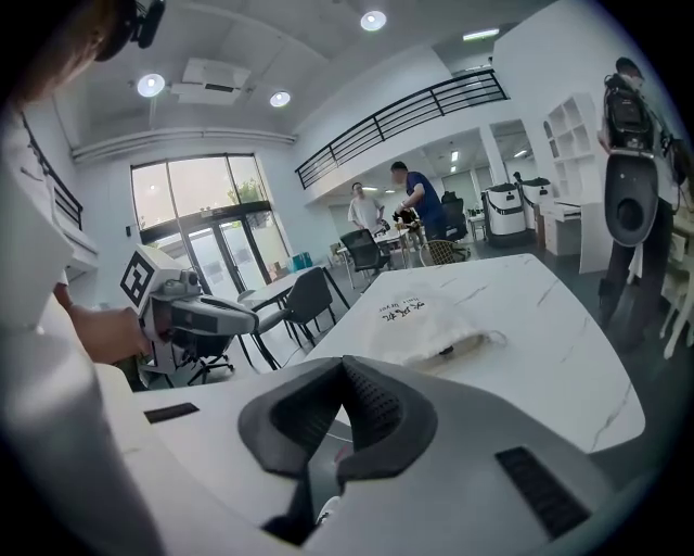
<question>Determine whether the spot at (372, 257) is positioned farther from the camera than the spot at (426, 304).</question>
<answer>yes</answer>
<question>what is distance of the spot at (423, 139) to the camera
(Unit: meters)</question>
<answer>2.88</answer>
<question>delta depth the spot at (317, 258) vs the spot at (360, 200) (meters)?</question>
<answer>2.73</answer>
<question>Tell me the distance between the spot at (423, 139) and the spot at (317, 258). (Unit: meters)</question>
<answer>4.65</answer>
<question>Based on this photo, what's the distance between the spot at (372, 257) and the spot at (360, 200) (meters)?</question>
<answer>1.29</answer>
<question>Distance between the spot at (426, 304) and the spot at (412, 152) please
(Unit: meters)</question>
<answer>4.49</answer>
